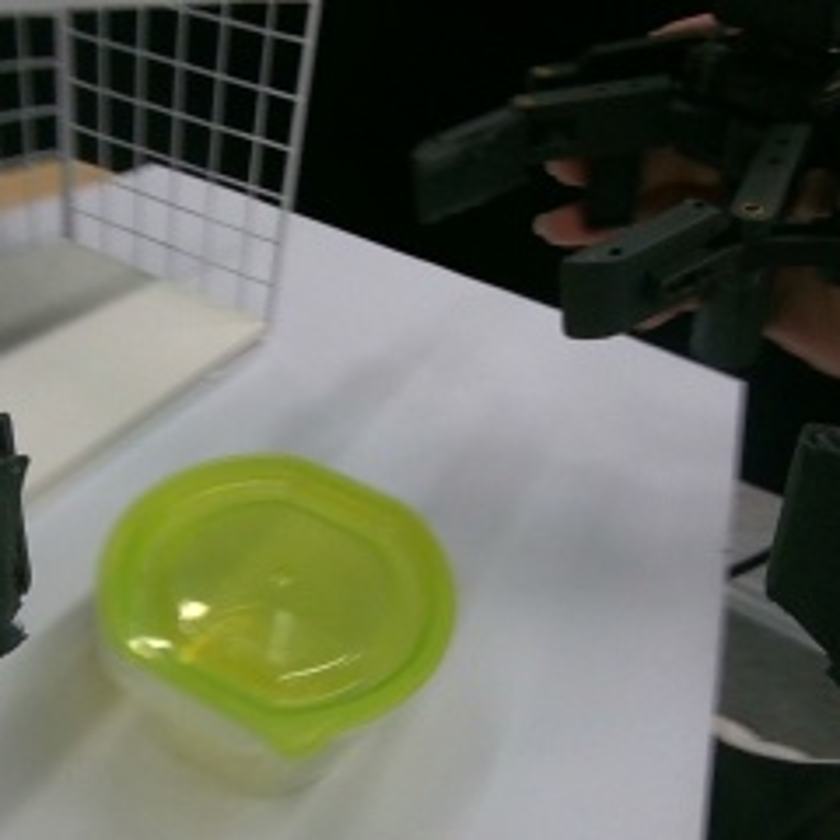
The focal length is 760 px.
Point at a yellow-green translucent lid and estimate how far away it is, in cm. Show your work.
Position in the image: (278, 586)
Endpoints: (138, 504), (422, 677)
Size in the image = √((422 - 138)² + (677 - 504)²) = 333 px
True size ≈ 10.0 cm
Depth = focal length · true size / size in the image = 760 · 10.0 / 333 = 22.8 cm
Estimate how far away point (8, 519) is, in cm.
8.3
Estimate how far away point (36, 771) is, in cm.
22.7
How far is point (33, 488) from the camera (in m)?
0.304
